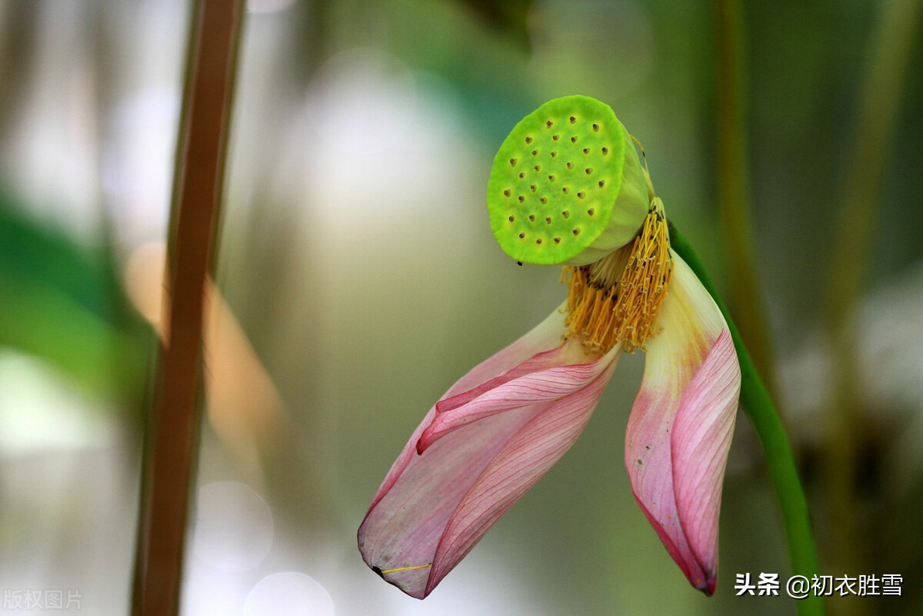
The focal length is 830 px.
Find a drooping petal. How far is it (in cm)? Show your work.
Position in the image: (686, 425)
Edges: (683, 262), (691, 583)
Apparent size = √((691 - 683)² + (583 - 262)²) = 321 px
Real size ≈ 7.6 cm
Depth = focal length × real size / apparent size = 830 × 7.6 / 321 = 19.7 cm
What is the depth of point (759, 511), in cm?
31.5
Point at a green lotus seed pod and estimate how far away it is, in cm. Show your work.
Position in the image: (567, 185)
Edges: (534, 262), (601, 103)
Apparent size = √((601 - 534)² + (262 - 103)²) = 173 px
Real size ≈ 4.5 cm
Depth = focal length × real size / apparent size = 830 × 4.5 / 173 = 21.6 cm
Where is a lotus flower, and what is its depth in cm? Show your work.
Position in the image: (573, 366)
Edges: (425, 596), (636, 156)
Apparent size = √((636 - 425)² + (596 - 156)²) = 488 px
Real size ≈ 12.7 cm
Depth = focal length × real size / apparent size = 830 × 12.7 / 488 = 21.6 cm
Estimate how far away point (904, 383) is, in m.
0.29
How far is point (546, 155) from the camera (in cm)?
21.8
